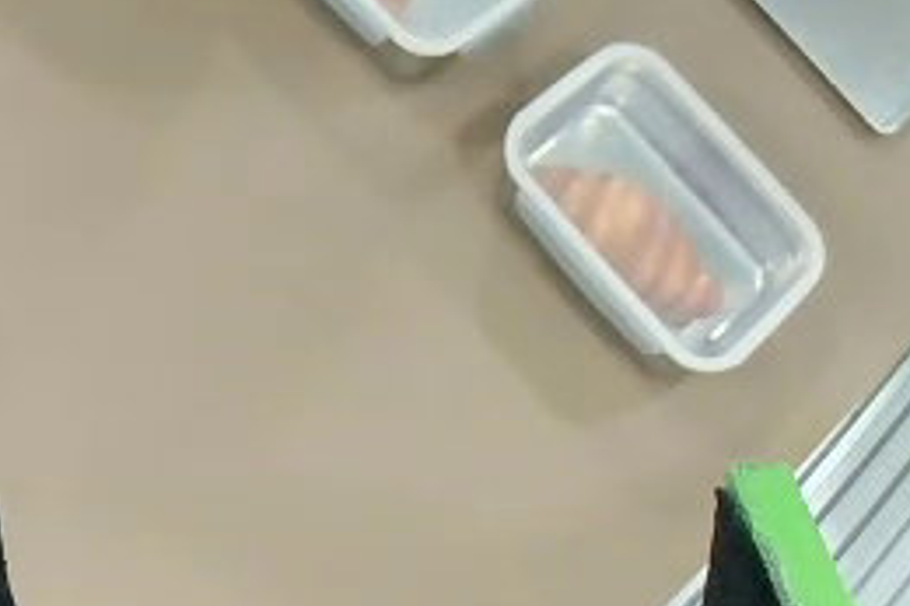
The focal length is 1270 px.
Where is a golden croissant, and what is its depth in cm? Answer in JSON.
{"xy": [628, 225], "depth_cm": 74.4}
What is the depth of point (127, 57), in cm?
76.3
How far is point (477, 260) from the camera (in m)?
0.753
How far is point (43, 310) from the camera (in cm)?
69.0
